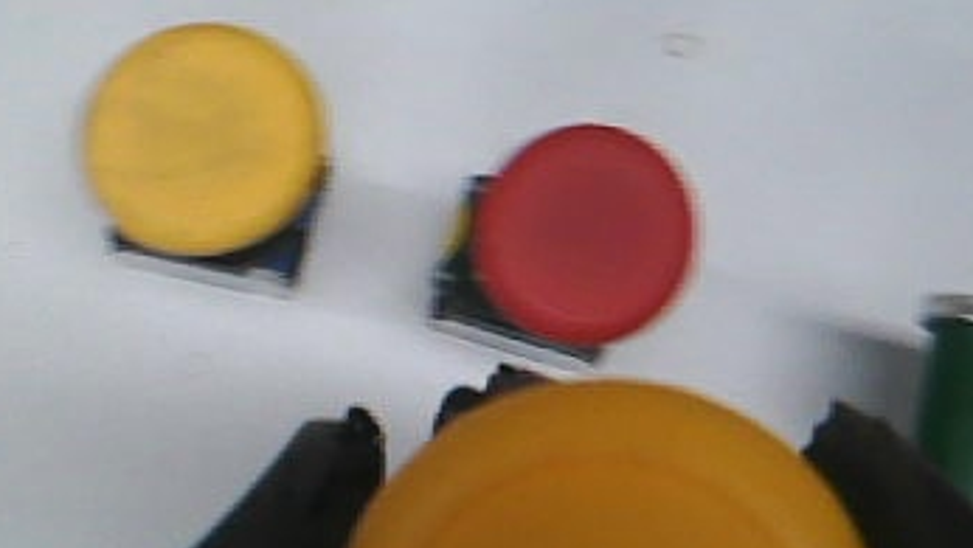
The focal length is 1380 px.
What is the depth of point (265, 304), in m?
0.287
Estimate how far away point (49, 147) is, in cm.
28.3
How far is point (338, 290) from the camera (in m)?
0.290
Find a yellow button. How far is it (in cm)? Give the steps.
Position in the image: (203, 147)
Edge pixels: (85, 139), (324, 139)
Apparent span = 324 - 85 = 239 px
Real span: about 3.6 cm
Depth = focal length * real span / apparent span = 1380 * 3.6 / 239 = 20.8 cm
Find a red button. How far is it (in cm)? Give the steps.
Position in the image: (583, 220)
Edge pixels: (506, 315), (663, 158)
Apparent span = sqrt((663 - 506)^2 + (315 - 158)^2) = 222 px
Real span: about 3.8 cm
Depth = focal length * real span / apparent span = 1380 * 3.8 / 222 = 23.6 cm
